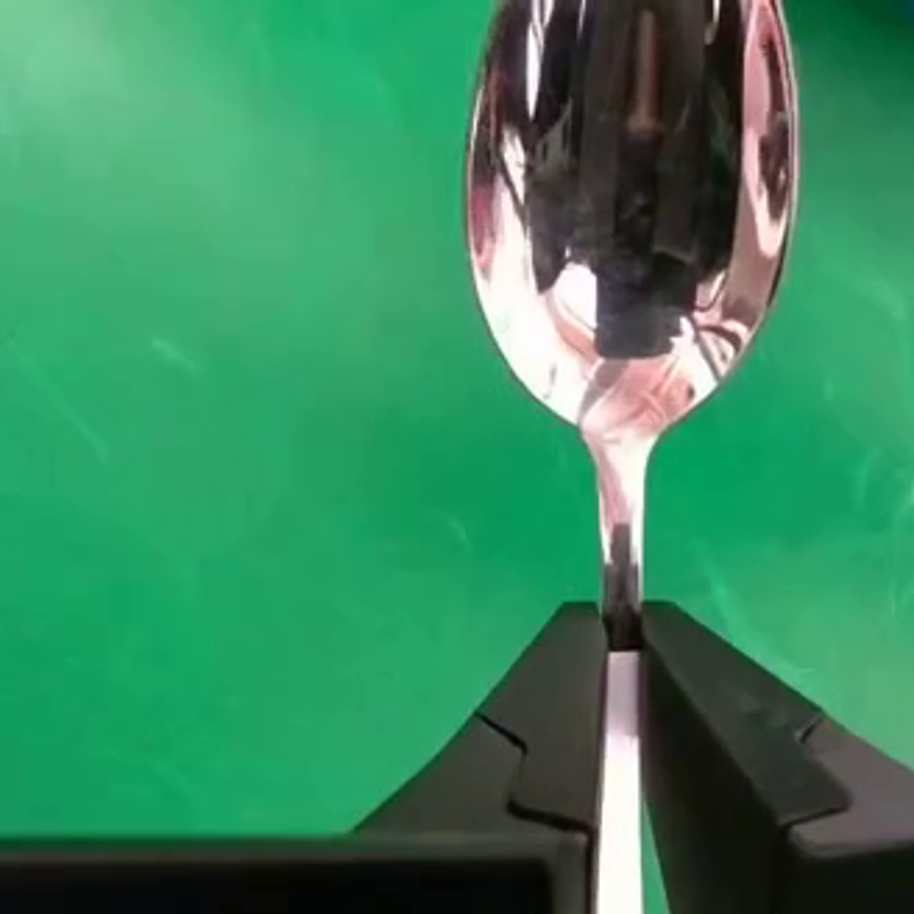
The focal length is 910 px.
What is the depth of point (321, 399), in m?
0.168
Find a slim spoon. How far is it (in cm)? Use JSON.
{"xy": [631, 137], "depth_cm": 9.3}
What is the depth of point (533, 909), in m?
0.033
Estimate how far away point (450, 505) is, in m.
0.168
